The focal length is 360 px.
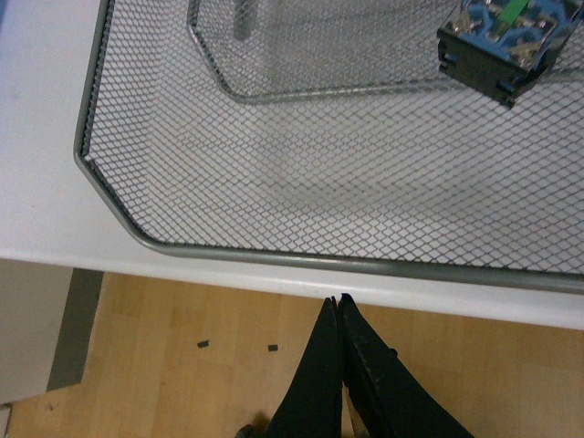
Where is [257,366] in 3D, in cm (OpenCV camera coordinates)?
(-10.0, 41.1, 104.2)

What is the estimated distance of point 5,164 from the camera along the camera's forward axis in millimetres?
378

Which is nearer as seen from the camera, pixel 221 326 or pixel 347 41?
pixel 347 41

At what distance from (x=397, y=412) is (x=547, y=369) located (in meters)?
0.980

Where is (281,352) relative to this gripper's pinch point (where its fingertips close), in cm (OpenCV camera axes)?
(-3.9, 34.3, 92.4)

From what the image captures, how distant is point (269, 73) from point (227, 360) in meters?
0.970

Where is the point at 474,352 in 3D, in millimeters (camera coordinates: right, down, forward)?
(434, 310, 863)

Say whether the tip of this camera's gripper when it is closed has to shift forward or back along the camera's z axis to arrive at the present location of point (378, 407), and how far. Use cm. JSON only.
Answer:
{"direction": "back", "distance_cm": 3.6}

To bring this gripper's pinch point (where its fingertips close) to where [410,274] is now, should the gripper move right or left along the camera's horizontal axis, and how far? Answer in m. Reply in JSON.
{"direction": "right", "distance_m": 0.035}

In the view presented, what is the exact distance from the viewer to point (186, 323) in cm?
113.9

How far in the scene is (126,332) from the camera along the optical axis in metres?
1.210

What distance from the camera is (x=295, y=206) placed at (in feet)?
0.843

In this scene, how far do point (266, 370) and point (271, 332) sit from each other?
0.105m

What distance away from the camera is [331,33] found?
0.265 meters

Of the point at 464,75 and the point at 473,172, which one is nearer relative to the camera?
the point at 464,75

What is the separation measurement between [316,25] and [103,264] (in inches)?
10.31

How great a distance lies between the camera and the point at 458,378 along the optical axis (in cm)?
86.7

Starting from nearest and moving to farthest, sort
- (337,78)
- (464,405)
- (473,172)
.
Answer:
1. (473,172)
2. (337,78)
3. (464,405)

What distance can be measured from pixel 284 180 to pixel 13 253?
29.2cm

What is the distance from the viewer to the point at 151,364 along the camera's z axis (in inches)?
45.76

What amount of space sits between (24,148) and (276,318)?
79.2 cm

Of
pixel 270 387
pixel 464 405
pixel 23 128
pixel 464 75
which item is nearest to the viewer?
pixel 464 75

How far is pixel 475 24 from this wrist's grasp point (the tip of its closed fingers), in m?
0.107

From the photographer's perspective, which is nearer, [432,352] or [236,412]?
[432,352]

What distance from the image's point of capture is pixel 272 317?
3.438 feet

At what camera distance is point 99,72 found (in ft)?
0.537

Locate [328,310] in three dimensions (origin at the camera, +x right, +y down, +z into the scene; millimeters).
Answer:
(9, 22, 91)
